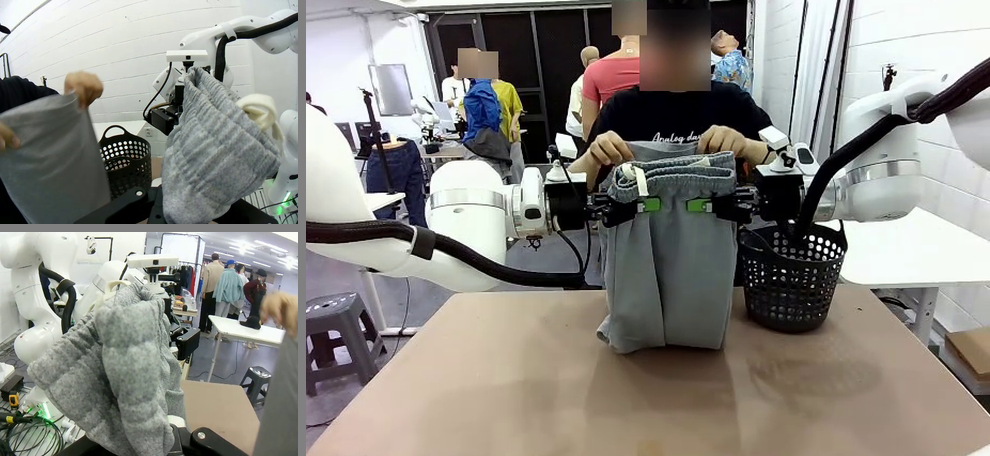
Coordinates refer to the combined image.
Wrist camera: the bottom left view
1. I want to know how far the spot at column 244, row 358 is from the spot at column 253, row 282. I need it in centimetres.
About 150.6 cm apart.
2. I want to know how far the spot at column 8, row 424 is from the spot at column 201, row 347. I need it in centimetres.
About 344.2 cm apart.
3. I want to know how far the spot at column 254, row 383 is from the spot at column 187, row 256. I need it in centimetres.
About 341.1 cm apart.
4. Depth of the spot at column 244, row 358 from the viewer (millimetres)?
Roughly 3421 mm.
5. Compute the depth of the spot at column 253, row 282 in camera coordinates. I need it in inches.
Depth: 137.9 in.
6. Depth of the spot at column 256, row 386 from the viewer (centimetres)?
That's 202.6 cm.
